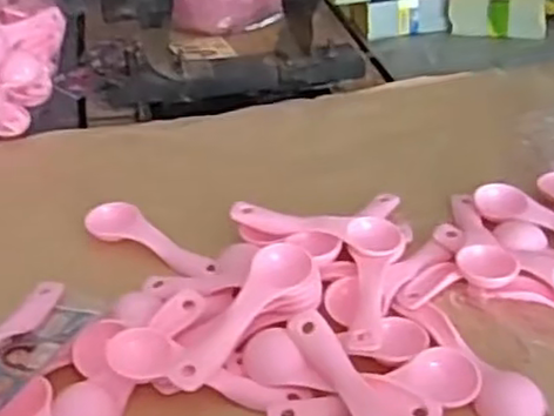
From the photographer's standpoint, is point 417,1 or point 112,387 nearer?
point 112,387

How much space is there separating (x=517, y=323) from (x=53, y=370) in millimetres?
266

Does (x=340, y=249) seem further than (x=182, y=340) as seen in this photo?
Yes

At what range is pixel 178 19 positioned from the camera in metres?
0.811

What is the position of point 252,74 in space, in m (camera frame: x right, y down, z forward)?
(-0.022, -0.123, 0.726)

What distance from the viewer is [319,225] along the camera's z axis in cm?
50.9

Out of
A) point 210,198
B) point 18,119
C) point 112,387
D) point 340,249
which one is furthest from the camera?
point 18,119

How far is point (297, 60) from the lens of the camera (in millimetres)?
725

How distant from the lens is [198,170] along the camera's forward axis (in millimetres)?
623

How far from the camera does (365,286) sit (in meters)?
0.473

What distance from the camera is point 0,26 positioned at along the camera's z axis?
25.87 inches

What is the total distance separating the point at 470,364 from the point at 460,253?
0.083 m

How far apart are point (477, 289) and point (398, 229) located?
62 millimetres

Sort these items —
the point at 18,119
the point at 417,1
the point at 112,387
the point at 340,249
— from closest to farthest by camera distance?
the point at 112,387, the point at 340,249, the point at 18,119, the point at 417,1

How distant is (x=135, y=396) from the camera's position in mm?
437

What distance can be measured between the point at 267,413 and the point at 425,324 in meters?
0.109

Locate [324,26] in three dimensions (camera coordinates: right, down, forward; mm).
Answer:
(48, -185, 801)

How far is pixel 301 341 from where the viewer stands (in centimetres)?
43.4

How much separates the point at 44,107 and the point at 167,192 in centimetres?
17.9

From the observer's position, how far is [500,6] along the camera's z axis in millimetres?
790

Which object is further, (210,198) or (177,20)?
(177,20)

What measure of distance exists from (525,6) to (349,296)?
45.6 cm

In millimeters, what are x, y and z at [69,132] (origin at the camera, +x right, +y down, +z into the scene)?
(-172, -63, 652)
